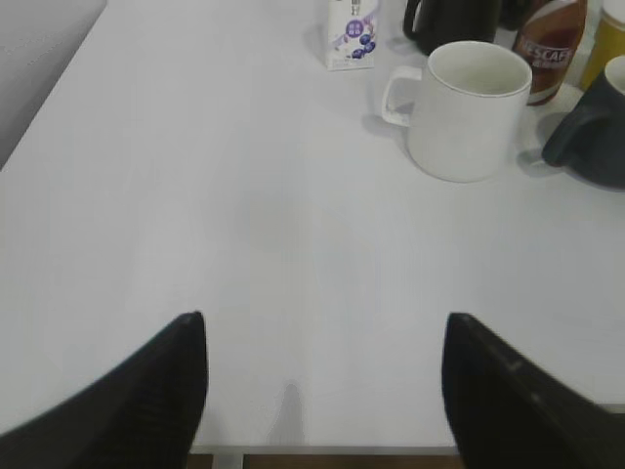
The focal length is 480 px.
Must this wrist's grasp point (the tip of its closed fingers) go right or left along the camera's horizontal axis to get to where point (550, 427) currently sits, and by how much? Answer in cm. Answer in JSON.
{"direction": "right", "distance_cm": 3.2}

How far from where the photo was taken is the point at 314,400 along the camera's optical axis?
0.953 ft

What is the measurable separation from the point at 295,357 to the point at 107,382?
233 millimetres

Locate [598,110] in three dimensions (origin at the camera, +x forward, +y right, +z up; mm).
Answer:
(378, 223, 83)

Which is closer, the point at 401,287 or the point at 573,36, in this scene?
the point at 401,287

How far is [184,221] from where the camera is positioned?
0.39m

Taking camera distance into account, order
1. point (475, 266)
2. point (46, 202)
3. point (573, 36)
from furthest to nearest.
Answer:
point (573, 36) → point (46, 202) → point (475, 266)

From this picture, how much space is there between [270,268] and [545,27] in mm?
334

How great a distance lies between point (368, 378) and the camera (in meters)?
0.30

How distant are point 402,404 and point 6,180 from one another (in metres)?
0.37

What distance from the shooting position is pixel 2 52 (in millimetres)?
544

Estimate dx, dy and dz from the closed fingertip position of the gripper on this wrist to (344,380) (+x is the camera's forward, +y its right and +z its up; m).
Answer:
(0.179, 0.017, -0.065)

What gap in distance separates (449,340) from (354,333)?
213 mm

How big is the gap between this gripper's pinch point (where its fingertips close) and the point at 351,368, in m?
0.19

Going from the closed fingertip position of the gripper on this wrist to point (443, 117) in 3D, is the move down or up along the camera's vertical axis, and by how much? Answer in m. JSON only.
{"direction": "up", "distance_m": 0.114}

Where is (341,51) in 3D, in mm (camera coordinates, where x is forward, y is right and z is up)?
(518, 31, 179)

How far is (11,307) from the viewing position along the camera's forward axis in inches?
13.06

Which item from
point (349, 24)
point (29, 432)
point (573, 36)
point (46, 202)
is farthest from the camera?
point (349, 24)

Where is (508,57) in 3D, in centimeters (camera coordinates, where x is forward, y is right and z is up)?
(40.0, 16.1, 13.3)

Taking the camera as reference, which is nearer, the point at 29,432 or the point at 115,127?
the point at 29,432

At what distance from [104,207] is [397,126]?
0.28m

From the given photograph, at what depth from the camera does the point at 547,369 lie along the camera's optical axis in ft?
1.00

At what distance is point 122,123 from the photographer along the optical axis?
1.536 feet

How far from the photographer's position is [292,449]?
0.27 metres

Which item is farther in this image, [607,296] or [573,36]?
[573,36]

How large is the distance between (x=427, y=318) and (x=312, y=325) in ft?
0.26

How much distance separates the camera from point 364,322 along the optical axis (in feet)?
1.07
